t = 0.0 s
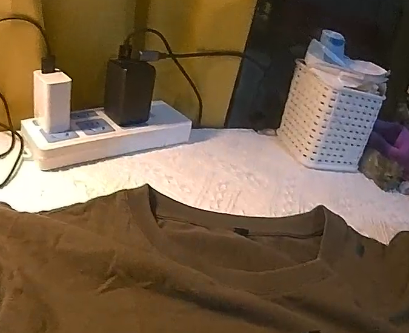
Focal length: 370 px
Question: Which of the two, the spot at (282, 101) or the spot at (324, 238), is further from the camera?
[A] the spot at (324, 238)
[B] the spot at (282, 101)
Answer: [B]

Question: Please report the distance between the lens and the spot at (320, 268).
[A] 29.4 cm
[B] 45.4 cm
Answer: [A]

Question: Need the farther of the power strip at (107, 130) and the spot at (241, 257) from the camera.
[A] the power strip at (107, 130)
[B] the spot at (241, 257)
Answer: [A]

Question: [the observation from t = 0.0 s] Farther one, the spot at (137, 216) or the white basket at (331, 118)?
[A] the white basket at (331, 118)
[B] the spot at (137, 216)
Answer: [A]

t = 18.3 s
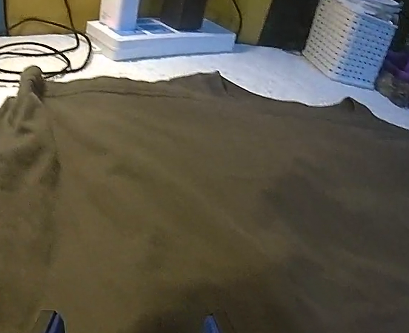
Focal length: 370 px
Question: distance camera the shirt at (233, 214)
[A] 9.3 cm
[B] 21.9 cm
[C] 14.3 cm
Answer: [B]

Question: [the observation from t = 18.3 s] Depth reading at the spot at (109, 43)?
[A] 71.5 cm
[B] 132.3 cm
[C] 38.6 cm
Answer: [C]

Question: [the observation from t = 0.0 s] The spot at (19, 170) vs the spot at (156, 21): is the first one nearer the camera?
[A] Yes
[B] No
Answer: [A]

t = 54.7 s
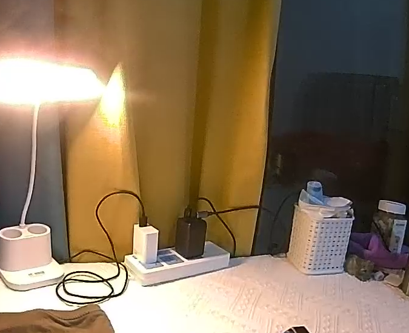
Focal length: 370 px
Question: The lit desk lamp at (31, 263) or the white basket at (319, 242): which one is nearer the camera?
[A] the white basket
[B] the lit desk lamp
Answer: [B]

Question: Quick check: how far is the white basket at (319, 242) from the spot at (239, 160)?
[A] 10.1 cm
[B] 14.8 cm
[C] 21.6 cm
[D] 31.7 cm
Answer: [C]

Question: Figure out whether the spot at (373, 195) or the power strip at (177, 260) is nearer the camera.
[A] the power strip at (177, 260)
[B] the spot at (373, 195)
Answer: [A]

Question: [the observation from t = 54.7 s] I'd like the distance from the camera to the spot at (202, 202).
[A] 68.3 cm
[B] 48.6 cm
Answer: [A]

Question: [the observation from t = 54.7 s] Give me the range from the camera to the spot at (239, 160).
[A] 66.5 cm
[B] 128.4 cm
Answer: [A]

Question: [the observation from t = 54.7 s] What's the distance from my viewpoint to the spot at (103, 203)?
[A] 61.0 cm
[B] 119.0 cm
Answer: [A]

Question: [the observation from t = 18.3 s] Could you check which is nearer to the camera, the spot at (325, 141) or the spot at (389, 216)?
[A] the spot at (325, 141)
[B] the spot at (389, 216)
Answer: [B]

